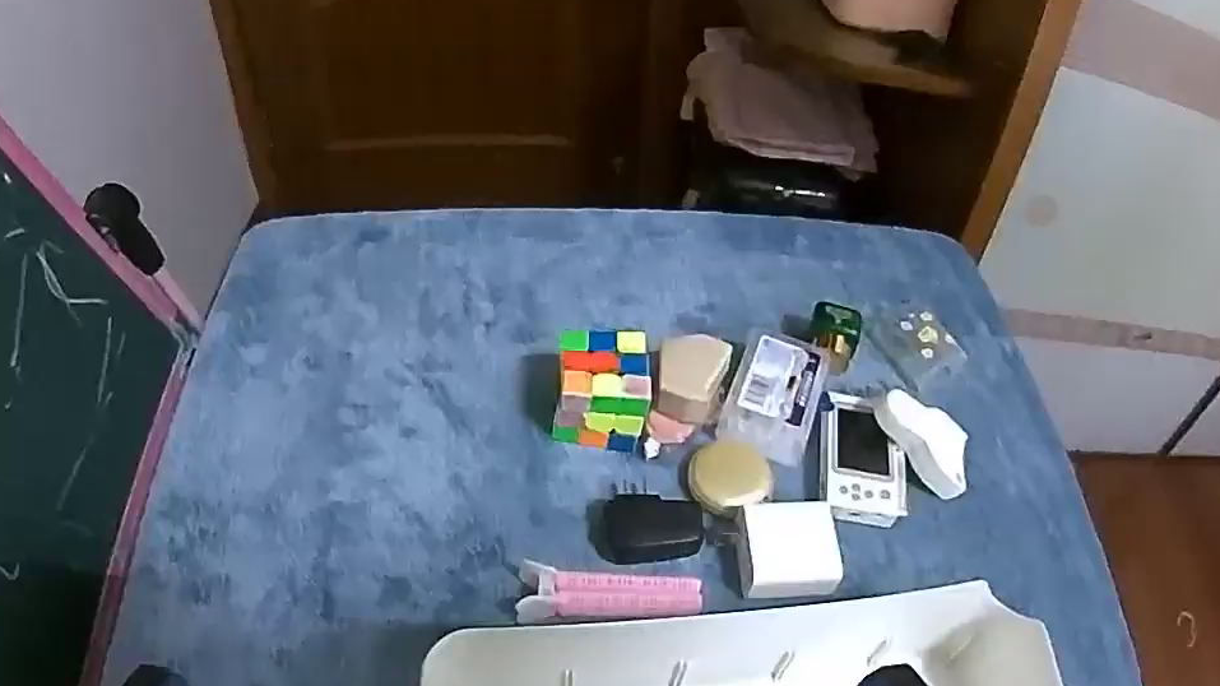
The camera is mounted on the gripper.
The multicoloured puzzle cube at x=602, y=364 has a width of 5 centimetres.
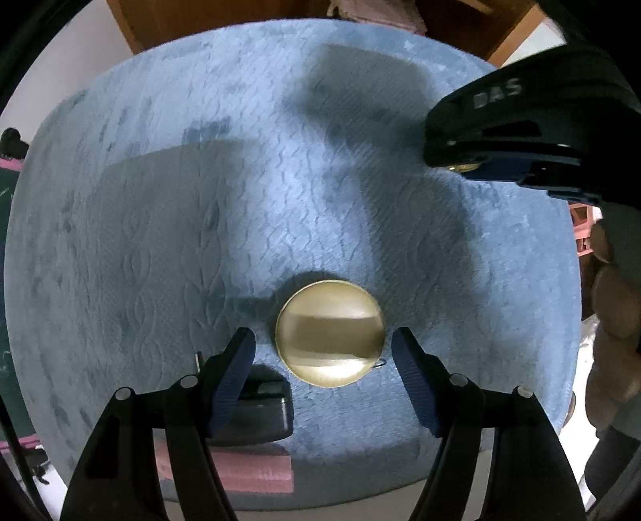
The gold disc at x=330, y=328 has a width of 5 centimetres.
